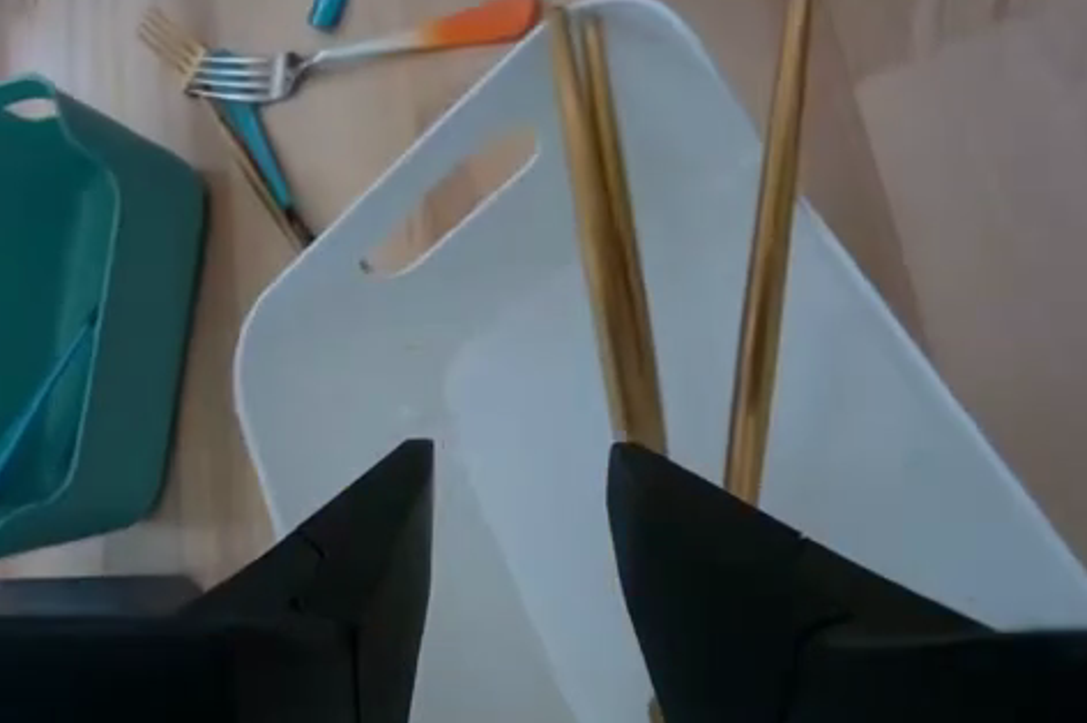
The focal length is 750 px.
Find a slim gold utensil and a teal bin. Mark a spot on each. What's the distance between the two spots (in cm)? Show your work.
Slim gold utensil: at (786, 116), depth: about 13.8 cm
Teal bin: at (58, 212), depth: about 41.4 cm
Gap in the image plane: about 28.9 cm
Depth gap = 41.4 - 13.8 = 27.6 cm
Total distance = sqrt(gap in the image plane^2 + depth gap^2) = sqrt(28.9^2 + 27.6^2) = 40.0 cm
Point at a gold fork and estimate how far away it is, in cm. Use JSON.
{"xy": [180, 51], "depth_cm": 38.3}
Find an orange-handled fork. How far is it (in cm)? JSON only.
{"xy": [233, 79], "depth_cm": 35.2}
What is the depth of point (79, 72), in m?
0.45
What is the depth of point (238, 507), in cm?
31.6
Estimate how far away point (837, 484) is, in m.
0.18
